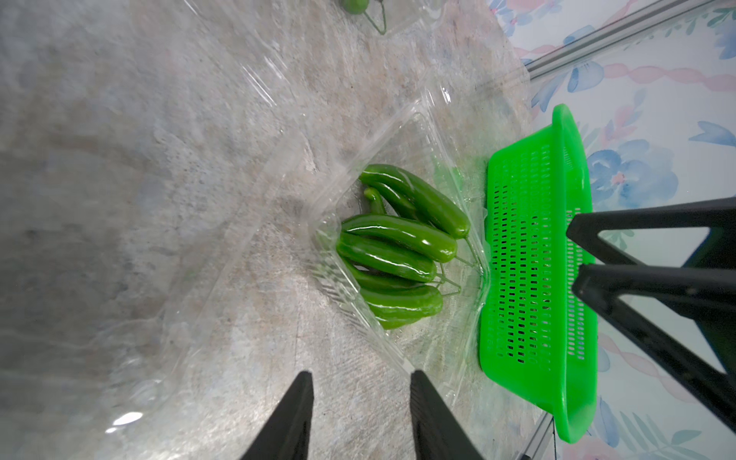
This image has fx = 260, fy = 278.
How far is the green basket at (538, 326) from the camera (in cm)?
28.4
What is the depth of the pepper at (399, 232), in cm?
19.3
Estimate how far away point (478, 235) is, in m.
0.358
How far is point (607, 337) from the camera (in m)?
0.532
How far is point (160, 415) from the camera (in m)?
0.116
